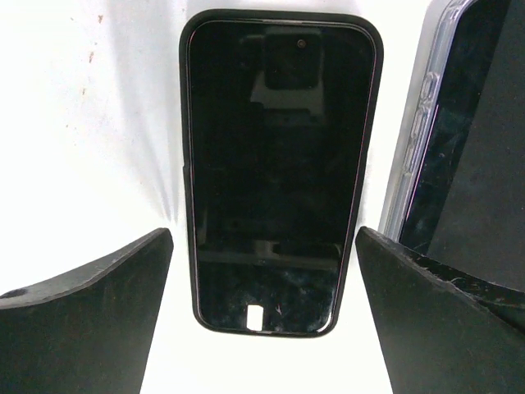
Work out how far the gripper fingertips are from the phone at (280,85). Close to 2.6 in.
